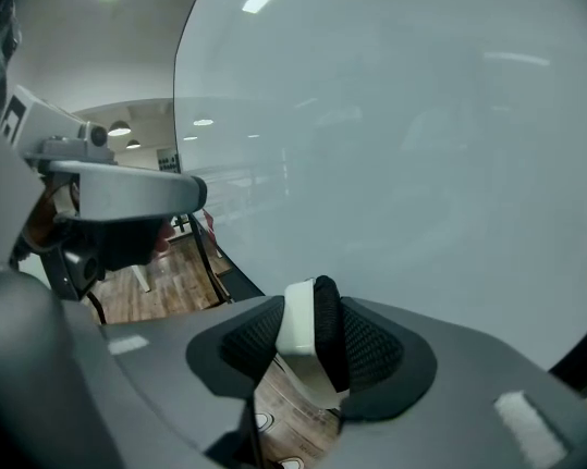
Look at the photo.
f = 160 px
How far does the camera sit from the spot at pixel x=344, y=307? Roughly is fine.
approx. 10 centimeters
What is the distance between the camera and the spot at pixel x=292, y=328? Roughly is fine.
approx. 10 centimeters
Tell me the distance from the viewpoint to the spot at pixel x=168, y=183. Roughly is fine.
approx. 8 centimeters
Find the depth of the spot at pixel x=249, y=345. Roughly is fine.
approx. 8 centimeters
Along the camera's optical axis, how much farther is the spot at pixel x=225, y=288 than the spot at pixel x=379, y=325? Roughly is fine.
approx. 25 centimeters
How far do you reckon the spot at pixel x=249, y=345 is from the spot at pixel x=225, y=288? Roughly is fine.
approx. 27 centimeters
